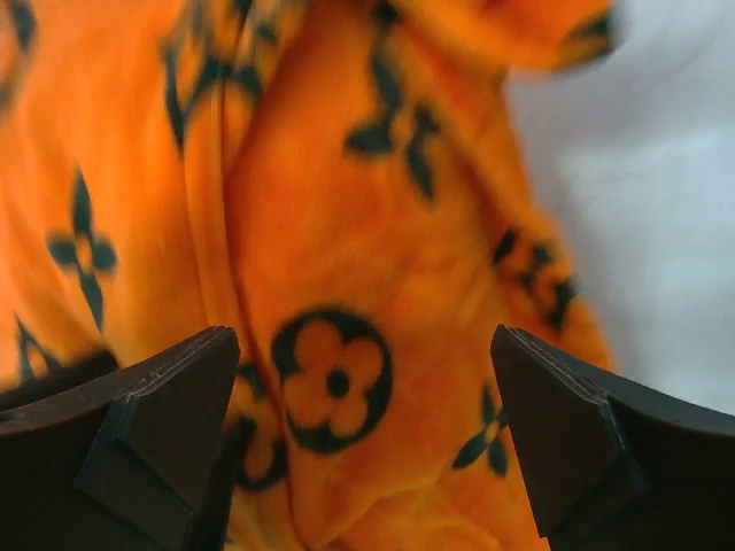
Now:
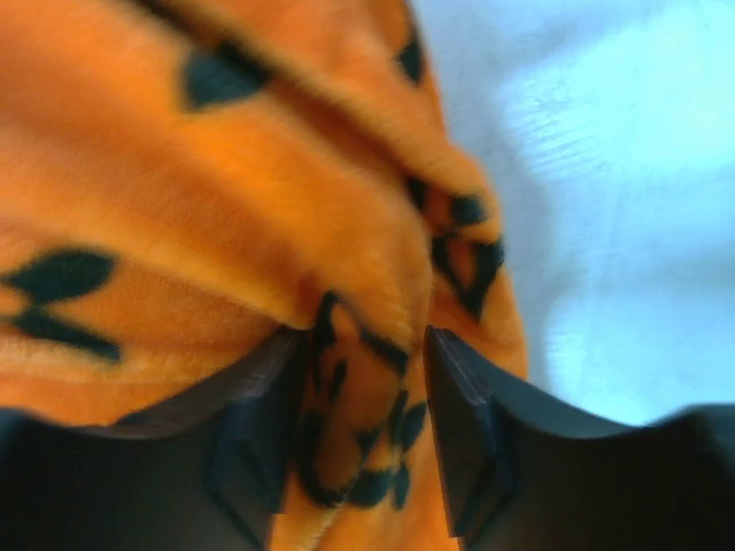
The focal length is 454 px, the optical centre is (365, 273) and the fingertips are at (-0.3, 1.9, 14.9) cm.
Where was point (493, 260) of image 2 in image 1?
[568, 291]
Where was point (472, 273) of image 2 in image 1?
[554, 301]
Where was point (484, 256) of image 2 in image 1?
[561, 289]
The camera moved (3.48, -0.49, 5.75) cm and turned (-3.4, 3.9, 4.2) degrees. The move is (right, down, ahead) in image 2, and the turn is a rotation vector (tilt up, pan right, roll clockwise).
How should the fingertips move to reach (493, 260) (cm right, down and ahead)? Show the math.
Same point in image 1: (568, 291)
Lens distortion: small, but there's too little parallax to triangulate reliably
Depth ~ 15.3 cm
Right of the camera = (x - centre x) * depth / focal length = (493 - 365) * 15.3 / 454 = 4.3 cm
Down from the camera = (y - centre y) * depth / focal length = (260 - 273) * 15.3 / 454 = -0.4 cm
Offset = (right, down, depth) - fingertips = (4.3, -0.4, 15.3) - (-0.3, 1.9, 14.9) = (4.6, -2.3, 0.4) cm
Between the fingers? no
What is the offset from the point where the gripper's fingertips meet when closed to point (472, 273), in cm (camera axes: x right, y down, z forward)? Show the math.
Same point in image 1: (554, 301)
Lens distortion: small
With the camera's turn undone = (554, 301) rotated by (3.4, -3.9, -4.2) degrees = (519, 261)
Parallax in x = 519 - 472 = 47 px
Pixels from centre = 519 - 365 = 154 px
Depth = (focal length * move right - pixels from centre * move ahead) / parallax = (454 * 3.48 - 154 * 5.75) / 47 = (1579.92 - 885.5) / 47 = 694.42 / 47 = 14.8 cm
Right of the camera = (x - centre x) * depth / focal length = (472 - 365) * 14.8 / 454 = 3.5 cm
Down from the camera = (y - centre y) * depth / focal length = (273 - 273) * 14.8 / 454 = 0.0 cm
Offset = (right, down, depth) - fingertips = (3.5, 0.0, 14.8) - (-0.3, 1.9, 14.9) = (3.8, -1.9, -0.1) cm
Between the fingers? maybe
